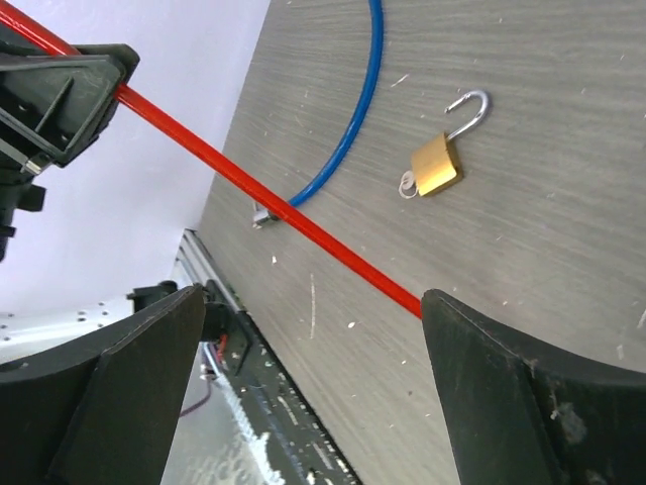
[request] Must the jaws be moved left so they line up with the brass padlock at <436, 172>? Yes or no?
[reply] No.
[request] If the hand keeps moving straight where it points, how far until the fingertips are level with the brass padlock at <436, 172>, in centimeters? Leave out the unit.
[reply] 19.5
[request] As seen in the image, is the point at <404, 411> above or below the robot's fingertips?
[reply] Below.
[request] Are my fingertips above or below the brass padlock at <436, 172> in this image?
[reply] Below.
